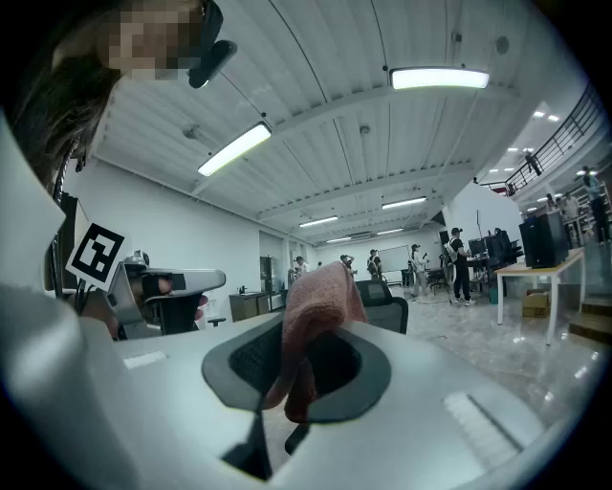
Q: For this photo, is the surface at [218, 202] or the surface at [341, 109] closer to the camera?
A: the surface at [341, 109]
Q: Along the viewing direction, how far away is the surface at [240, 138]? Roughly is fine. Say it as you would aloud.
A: one hundred twenty-nine centimetres
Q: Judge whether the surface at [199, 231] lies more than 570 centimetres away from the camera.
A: no
